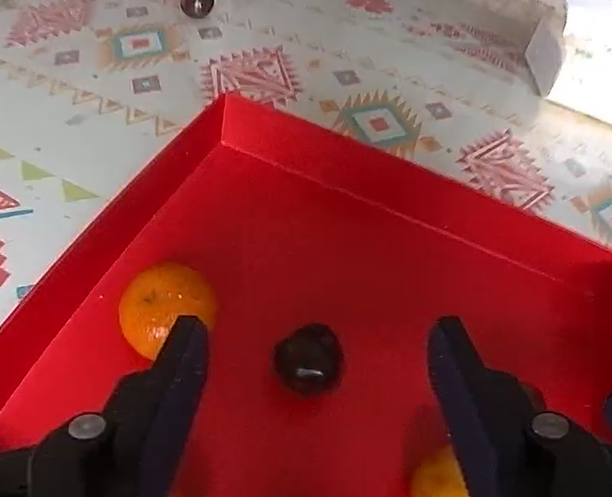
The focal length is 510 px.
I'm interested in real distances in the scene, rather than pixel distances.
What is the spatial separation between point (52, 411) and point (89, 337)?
3.5 cm

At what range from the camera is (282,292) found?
220 millimetres

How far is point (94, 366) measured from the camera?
180 mm

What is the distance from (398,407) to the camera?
19.5 centimetres

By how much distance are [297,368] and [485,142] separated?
9.27 inches

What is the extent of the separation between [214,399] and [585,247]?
195mm

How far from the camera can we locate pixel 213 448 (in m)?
0.171

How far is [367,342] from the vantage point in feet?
0.698

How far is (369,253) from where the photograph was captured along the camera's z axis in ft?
0.801

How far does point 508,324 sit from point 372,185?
0.098m

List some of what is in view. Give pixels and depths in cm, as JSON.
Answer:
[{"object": "red tray", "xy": [189, 176], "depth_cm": 25.3}, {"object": "round dark fruit", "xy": [306, 360], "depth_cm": 17.9}]

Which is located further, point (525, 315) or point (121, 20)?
point (121, 20)

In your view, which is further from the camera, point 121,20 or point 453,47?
point 453,47

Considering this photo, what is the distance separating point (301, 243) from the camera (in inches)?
9.47

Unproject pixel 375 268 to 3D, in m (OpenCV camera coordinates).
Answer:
(0.033, 0.010, 0.239)

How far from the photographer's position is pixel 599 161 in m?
0.355

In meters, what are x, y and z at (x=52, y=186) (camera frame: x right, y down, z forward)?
(-0.132, -0.029, 0.237)

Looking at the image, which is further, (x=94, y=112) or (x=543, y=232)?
(x=94, y=112)
